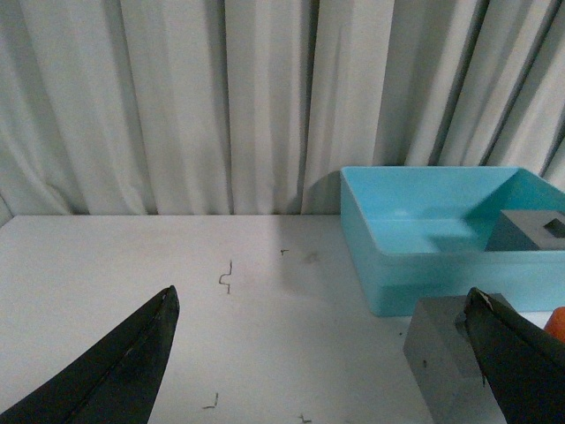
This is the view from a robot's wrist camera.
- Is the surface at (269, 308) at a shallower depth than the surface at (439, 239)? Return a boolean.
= True
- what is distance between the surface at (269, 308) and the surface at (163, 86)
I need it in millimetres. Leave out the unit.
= 343
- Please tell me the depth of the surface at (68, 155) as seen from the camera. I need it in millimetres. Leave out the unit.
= 557
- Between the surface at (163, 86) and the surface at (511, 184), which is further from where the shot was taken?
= surface at (511, 184)
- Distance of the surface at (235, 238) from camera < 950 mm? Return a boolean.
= True
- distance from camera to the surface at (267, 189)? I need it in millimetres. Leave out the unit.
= 609
